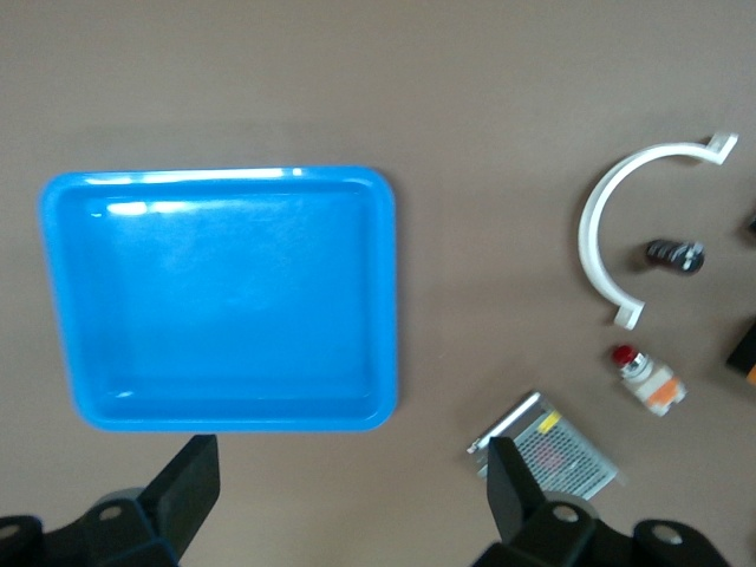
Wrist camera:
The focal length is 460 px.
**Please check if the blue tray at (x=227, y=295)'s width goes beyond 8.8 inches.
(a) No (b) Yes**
b

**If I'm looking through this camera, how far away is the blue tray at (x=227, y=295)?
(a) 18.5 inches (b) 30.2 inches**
a

